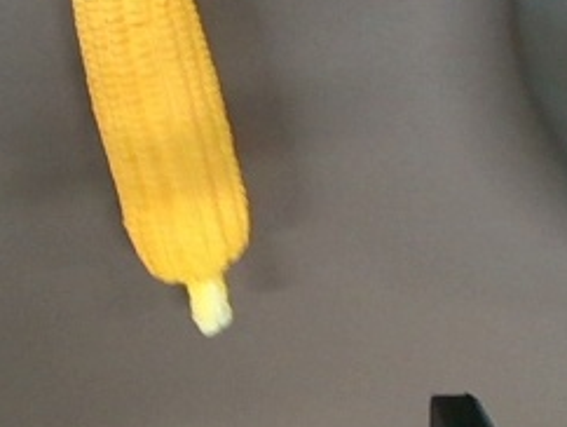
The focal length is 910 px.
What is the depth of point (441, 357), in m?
0.415
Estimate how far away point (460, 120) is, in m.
0.379
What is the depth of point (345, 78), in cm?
37.6
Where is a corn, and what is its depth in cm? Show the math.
Location: (151, 78)
Endpoints: (89, 93), (211, 59)
Apparent size = sqrt((211 - 89)**2 + (93 - 59)**2) = 127 px
Physical size ~ 4.8 cm
Depth = focal length * physical size / apparent size = 910 * 4.8 / 127 = 34.4 cm
